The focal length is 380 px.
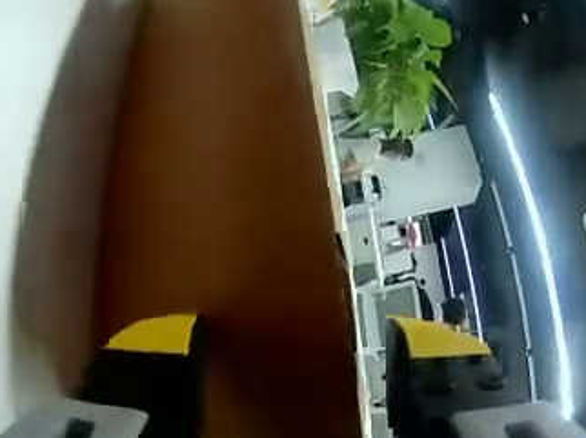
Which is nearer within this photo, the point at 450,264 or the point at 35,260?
the point at 35,260

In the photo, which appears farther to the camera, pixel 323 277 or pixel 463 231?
pixel 463 231

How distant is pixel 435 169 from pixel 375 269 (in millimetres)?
2464

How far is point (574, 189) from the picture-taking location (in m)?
2.573

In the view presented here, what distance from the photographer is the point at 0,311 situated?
10.5cm

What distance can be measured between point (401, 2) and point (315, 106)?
2.292 ft

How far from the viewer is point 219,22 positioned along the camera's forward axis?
0.581ft

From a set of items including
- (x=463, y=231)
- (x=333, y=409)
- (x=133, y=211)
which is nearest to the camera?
(x=333, y=409)

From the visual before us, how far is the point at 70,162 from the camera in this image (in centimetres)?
15.2

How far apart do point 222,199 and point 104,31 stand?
5.36 inches

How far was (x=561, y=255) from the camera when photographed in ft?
9.562

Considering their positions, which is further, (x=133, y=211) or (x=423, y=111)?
(x=423, y=111)

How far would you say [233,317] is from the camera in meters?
0.121

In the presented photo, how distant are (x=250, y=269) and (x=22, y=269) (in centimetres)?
8.8

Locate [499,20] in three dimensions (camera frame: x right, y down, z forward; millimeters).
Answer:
(2101, -1878, 3041)

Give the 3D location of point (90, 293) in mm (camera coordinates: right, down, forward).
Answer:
(-90, 37, 153)

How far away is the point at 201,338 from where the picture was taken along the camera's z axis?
0.112 meters

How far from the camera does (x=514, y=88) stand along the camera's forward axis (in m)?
3.216

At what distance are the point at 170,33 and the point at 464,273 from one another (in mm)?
5308

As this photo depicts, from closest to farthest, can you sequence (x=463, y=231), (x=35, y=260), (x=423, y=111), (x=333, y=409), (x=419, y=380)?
(x=419, y=380)
(x=333, y=409)
(x=35, y=260)
(x=423, y=111)
(x=463, y=231)

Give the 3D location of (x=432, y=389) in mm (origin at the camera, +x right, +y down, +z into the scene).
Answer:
(32, 41, 79)

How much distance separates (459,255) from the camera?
4.917 meters

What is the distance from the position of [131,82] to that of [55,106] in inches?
2.14
